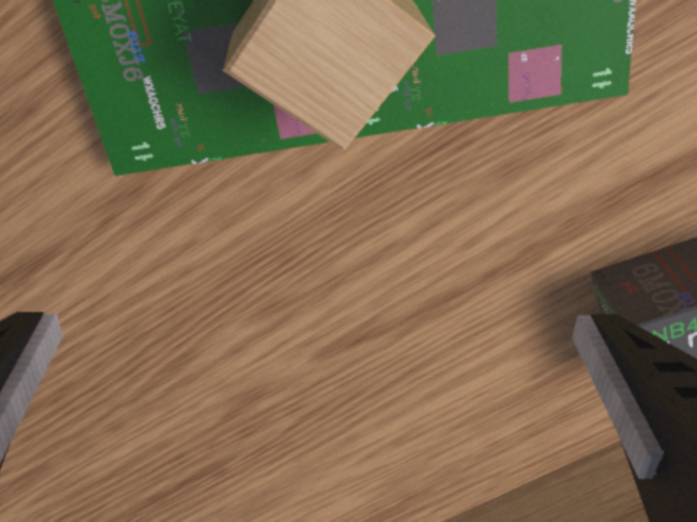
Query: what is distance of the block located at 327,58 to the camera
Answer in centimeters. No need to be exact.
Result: 18
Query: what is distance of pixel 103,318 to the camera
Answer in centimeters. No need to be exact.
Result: 28
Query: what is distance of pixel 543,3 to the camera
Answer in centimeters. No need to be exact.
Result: 22
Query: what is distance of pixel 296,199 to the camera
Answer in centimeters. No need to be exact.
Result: 26
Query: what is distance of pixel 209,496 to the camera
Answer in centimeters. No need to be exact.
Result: 35
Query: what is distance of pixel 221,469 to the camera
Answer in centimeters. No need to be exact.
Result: 34
